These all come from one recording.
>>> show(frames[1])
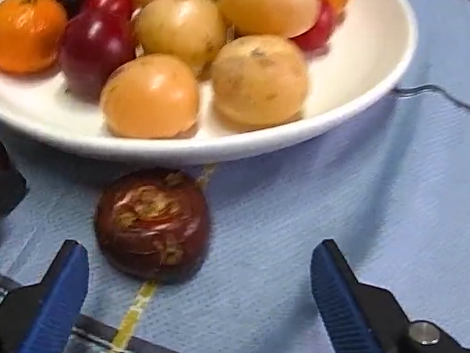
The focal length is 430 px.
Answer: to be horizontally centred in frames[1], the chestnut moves right.
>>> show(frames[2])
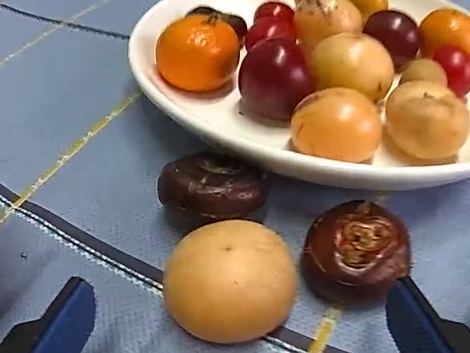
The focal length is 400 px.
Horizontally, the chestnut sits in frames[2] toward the right.
